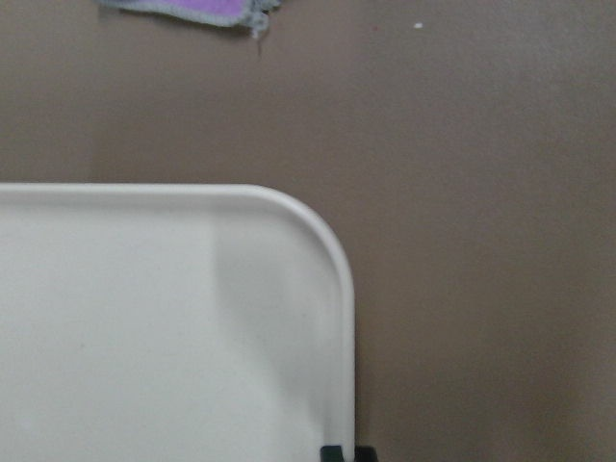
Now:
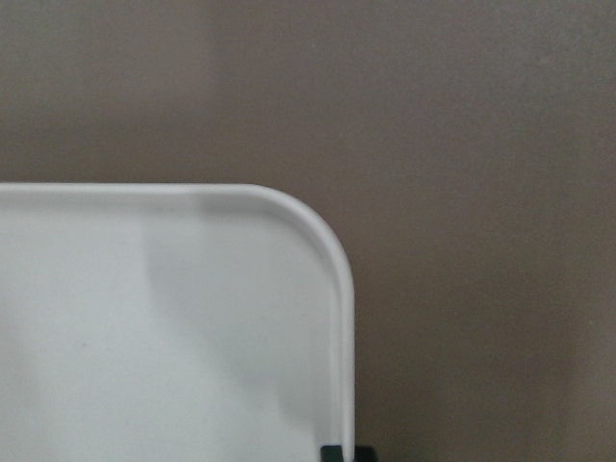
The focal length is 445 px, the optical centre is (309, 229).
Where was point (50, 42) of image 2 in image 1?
out of view
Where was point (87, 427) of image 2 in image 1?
out of view
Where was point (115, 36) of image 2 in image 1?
out of view
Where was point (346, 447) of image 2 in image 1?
moved
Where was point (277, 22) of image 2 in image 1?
out of view
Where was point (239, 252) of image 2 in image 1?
out of view
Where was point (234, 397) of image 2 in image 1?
out of view
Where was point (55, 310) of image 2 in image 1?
out of view
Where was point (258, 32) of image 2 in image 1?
out of view
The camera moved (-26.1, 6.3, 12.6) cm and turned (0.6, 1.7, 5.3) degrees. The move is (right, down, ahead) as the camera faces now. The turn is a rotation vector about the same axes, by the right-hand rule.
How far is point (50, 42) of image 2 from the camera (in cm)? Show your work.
Match in image 1: out of view, so can't triangulate
Estimated depth ≈ 23.1 cm
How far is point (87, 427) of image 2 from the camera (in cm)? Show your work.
Match in image 1: out of view, so can't triangulate
Estimated depth ≈ 20.1 cm
